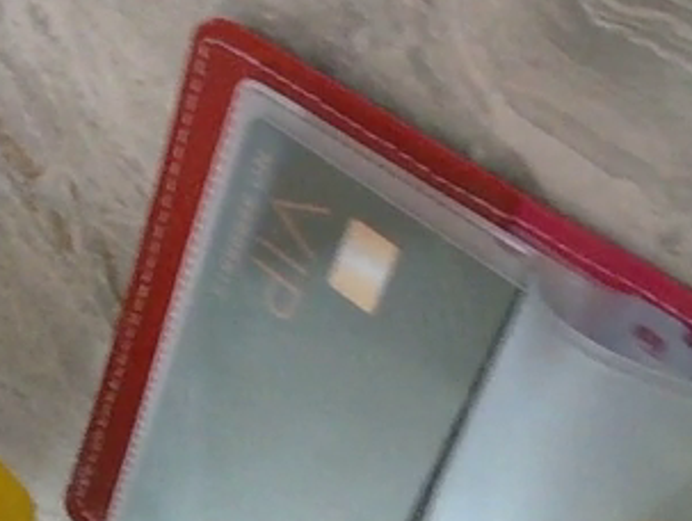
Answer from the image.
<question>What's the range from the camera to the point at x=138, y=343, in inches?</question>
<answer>6.4 in</answer>
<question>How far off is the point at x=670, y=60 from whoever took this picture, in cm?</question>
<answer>10.0 cm</answer>
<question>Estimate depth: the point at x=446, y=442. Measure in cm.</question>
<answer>11.7 cm</answer>
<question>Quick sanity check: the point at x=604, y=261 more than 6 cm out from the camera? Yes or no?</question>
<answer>yes</answer>
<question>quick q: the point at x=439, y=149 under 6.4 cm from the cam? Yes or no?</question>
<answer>no</answer>
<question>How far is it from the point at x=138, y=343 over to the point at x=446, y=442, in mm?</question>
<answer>69 mm</answer>
